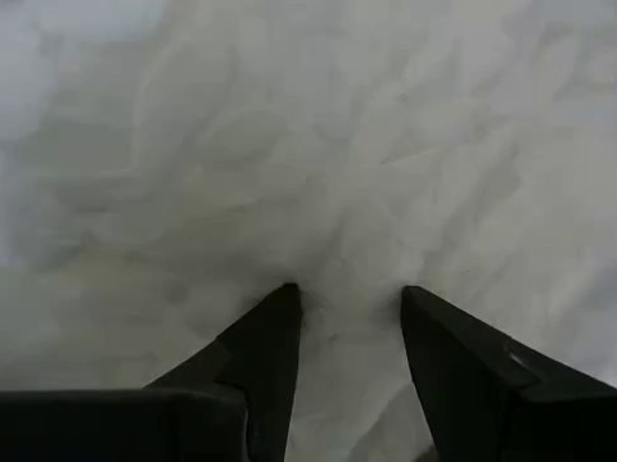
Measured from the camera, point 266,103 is 3.9 in away.
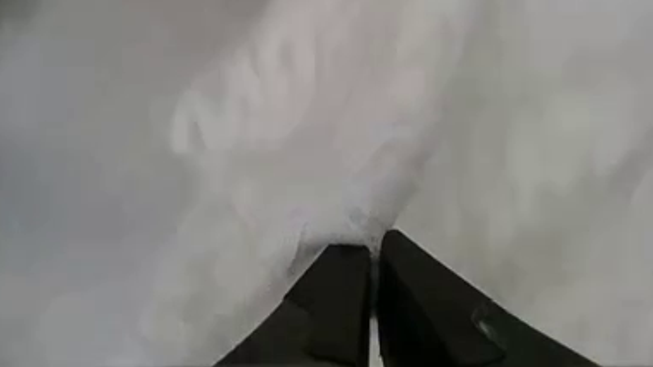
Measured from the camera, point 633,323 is 7.2 in away.
